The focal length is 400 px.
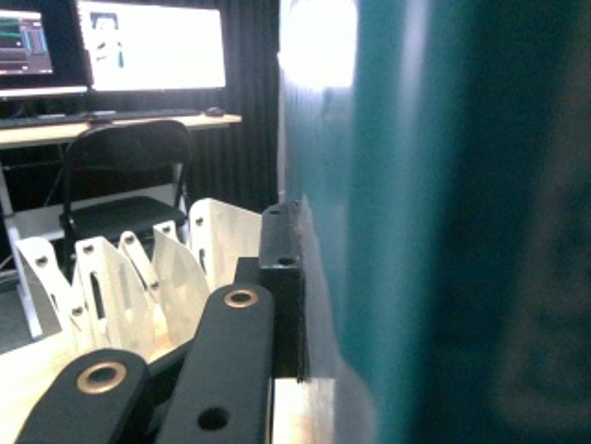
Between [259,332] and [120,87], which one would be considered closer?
[259,332]

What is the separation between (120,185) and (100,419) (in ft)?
6.287

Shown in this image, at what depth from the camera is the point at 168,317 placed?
0.419 metres

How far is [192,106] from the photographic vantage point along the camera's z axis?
2029 mm

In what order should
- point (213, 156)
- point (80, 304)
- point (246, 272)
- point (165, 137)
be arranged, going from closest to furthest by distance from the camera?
point (246, 272)
point (80, 304)
point (165, 137)
point (213, 156)

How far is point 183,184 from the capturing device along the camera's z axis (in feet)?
4.662

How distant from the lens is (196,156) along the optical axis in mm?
2139

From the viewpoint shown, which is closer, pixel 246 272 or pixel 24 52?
pixel 246 272

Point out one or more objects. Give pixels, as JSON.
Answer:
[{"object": "rack", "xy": [137, 278]}, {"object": "book", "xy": [442, 230]}]

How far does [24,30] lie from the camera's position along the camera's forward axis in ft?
4.533

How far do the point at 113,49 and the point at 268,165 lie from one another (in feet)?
3.696

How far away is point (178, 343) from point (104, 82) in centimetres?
151.7

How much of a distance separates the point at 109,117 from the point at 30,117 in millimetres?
318

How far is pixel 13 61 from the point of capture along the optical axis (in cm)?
138.6

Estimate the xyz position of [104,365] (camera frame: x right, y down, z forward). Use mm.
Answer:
(-31, 23, 64)

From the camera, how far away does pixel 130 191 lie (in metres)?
1.838

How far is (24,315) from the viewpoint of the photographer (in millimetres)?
1569

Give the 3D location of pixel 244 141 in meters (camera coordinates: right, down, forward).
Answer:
(-0.297, -0.467, 2.322)
